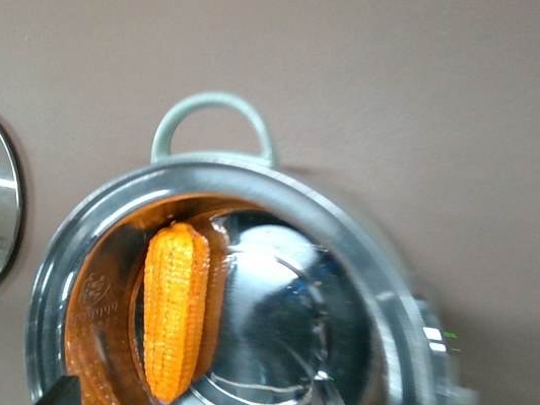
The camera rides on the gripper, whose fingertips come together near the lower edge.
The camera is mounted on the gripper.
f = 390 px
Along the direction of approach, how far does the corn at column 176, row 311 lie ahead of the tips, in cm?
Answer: about 10.8 centimetres
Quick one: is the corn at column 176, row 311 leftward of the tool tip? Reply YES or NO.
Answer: YES
